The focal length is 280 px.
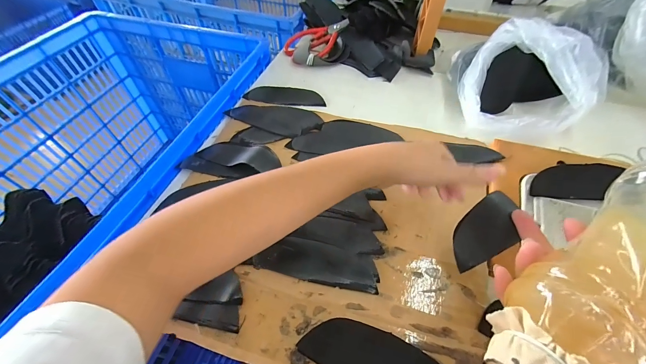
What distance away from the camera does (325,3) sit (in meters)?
0.626

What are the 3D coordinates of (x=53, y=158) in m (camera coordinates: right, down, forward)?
(-0.626, -0.055, 0.649)

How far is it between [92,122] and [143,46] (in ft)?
0.814

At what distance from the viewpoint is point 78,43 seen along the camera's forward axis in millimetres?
646

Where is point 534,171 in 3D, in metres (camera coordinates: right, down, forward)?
(0.272, -0.013, 0.361)

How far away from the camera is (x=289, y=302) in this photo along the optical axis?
0.291 m

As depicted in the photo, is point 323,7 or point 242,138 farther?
point 323,7

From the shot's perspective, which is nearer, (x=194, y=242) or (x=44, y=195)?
(x=194, y=242)

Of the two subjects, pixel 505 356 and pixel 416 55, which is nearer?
pixel 505 356

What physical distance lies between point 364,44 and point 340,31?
2.37 inches

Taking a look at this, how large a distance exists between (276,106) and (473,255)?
1.188 feet

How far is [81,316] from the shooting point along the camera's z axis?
15.4 centimetres

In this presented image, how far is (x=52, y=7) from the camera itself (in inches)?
65.24

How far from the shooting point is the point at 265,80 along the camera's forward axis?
542 mm

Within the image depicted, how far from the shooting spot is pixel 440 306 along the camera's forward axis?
284 mm

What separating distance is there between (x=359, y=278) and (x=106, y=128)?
0.808 m

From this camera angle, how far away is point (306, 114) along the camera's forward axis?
465 millimetres

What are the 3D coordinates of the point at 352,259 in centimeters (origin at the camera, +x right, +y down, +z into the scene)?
(3.3, 8.6, 31.3)

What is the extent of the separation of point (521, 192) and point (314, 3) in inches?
22.20

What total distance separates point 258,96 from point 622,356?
513 mm

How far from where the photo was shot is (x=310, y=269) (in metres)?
0.308

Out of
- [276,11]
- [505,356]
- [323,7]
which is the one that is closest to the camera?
[505,356]

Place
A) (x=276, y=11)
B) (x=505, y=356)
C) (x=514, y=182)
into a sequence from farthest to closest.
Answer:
1. (x=276, y=11)
2. (x=514, y=182)
3. (x=505, y=356)
